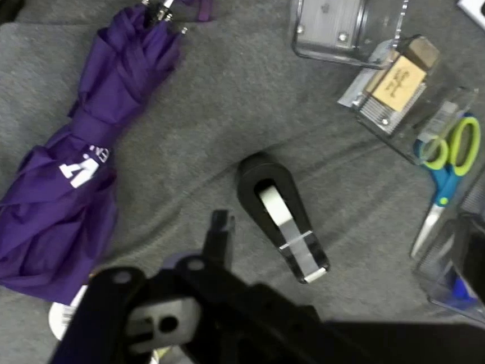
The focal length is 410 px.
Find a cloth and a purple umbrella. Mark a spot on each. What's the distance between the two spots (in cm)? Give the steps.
Cloth: pixel (245, 101), depth ≈ 47.1 cm
Purple umbrella: pixel (55, 210), depth ≈ 39.9 cm
Difference across the image ≈ 21.6 cm
Depth difference = 47.1 − 39.9 = 7.2 cm
Straight-line distance = √(difference across the image² + depth difference²) = √(21.6² + 7.2²) = 22.8 cm
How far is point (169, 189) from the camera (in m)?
0.492
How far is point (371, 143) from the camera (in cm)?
52.3
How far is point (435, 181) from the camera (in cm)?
56.1
